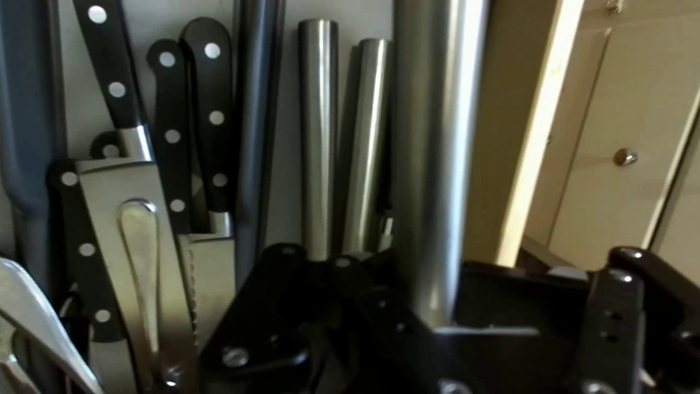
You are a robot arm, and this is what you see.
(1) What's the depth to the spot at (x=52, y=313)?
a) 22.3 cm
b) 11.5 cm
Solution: a
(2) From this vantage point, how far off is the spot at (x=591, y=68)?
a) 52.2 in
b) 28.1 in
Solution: b
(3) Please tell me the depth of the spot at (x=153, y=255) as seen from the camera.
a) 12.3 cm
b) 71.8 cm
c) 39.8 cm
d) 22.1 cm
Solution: d
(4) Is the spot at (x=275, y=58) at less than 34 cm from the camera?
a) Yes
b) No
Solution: a
